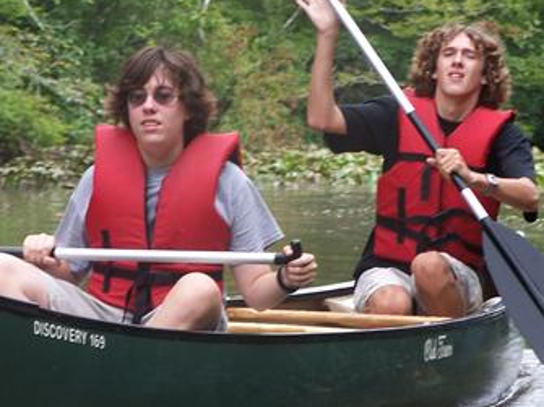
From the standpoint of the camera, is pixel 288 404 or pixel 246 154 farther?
pixel 246 154

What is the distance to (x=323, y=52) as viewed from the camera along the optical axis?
8963 mm

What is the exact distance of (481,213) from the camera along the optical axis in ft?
30.6

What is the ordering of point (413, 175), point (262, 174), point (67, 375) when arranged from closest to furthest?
point (67, 375) → point (413, 175) → point (262, 174)

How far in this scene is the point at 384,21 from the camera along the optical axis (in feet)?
112

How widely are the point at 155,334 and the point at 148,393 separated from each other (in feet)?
0.82

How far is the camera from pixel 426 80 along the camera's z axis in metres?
9.80

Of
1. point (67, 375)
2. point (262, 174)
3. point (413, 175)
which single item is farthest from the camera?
point (262, 174)

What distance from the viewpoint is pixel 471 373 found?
9.27 m

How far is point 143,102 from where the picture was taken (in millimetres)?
7880

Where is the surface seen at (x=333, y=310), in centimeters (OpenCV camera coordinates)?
(21, 37, 1035)

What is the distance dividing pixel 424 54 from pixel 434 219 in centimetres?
58

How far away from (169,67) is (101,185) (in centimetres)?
41

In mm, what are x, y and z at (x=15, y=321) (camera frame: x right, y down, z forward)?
(-617, 285, 7156)

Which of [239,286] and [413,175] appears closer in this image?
[239,286]

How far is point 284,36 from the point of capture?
3293 centimetres

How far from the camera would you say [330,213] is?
824 inches

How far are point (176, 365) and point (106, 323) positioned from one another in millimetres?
364

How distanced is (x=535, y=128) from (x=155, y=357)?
28.6 m

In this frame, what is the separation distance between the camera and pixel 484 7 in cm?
3244

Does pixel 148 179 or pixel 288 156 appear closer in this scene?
pixel 148 179

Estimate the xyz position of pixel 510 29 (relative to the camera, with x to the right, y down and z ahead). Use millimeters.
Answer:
(2674, -1946, 33276)

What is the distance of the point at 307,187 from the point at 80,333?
1831 centimetres
